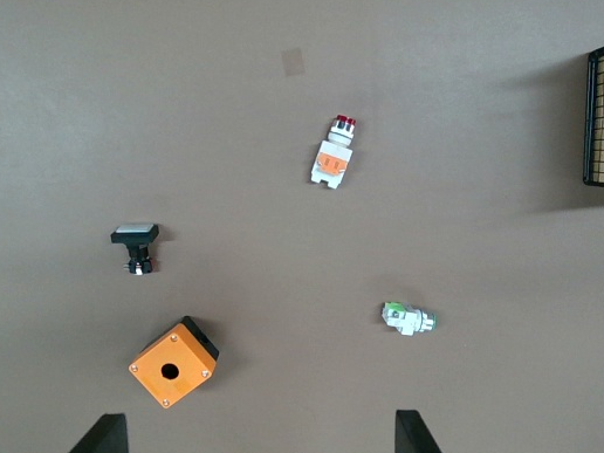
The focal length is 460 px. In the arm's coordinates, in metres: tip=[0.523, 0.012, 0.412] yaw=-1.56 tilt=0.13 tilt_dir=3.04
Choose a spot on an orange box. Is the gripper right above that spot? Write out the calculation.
Orange box: pixel (178, 362)
Going straight down, the gripper lands at: (289, 227)
Error right in the picture ~ -0.136 m
Error up in the picture ~ -0.152 m
Picture right, in the arm's axes = (cos(yaw), sin(yaw)) = (cos(-1.56), sin(-1.56)) = (0.011, -1.000)
Picture up, in the arm's axes = (-sin(yaw), cos(yaw)) = (1.000, 0.011)
Move = error right * picture right + error up * picture up = -0.136 * (0.011, -1.000) + (-0.152) * (1.000, 0.011) = (-0.153, 0.134) m
Goal = tip + move = (0.523, 0.012) + (-0.153, 0.134) = (0.370, 0.146) m
Distance to move = sqrt((-0.153)**2 + 0.134**2) = 0.203 m
Lined up (within 0.02 m)? 0.203 >= 0.02, so no
